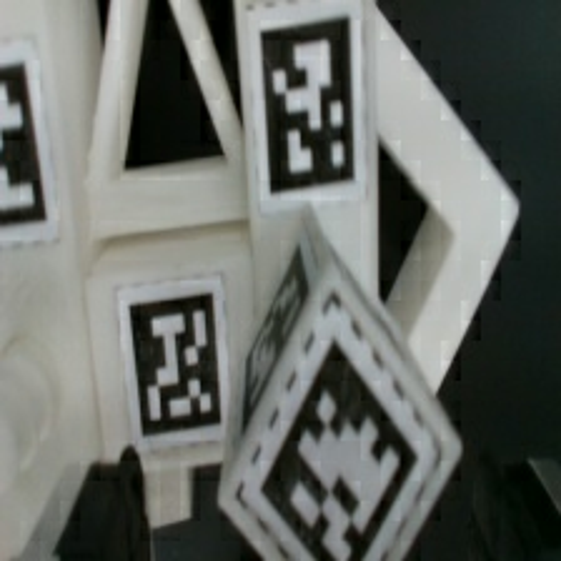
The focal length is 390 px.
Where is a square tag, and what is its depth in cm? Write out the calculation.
Pixel: (171, 334)
Endpoints: (127, 369), (226, 357)
Span in the image = √((226 − 127)² + (369 − 357)²) = 100 px
True span ≈ 2.4 cm
Depth = focal length × true span ÷ span in the image = 390 × 2.4 ÷ 100 = 9.4 cm
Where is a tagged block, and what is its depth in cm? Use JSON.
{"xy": [339, 449], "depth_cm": 6.9}
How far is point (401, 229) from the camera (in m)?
0.20
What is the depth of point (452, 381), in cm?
21.2
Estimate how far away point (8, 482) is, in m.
0.08
